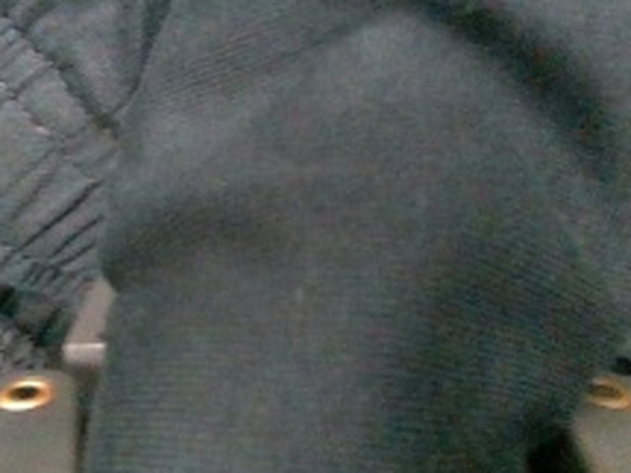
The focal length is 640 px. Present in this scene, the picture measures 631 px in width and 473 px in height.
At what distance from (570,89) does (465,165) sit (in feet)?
0.045

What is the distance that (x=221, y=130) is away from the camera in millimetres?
67

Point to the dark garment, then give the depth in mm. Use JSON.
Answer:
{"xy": [356, 260], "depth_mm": 60}

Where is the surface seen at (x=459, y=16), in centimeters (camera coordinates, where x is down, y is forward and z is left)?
(-2.2, 6.6, -1.4)

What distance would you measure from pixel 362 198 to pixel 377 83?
12 millimetres

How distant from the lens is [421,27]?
6.6cm

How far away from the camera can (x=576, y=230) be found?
6.8 cm

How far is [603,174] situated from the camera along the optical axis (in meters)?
0.069

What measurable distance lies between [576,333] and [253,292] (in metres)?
0.033

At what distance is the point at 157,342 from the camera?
0.209ft

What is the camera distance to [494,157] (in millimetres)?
64

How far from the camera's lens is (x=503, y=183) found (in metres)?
0.064

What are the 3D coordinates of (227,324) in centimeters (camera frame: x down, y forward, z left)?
(0.9, 6.1, 0.9)

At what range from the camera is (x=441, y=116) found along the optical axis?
64mm

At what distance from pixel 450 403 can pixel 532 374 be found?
1.1cm
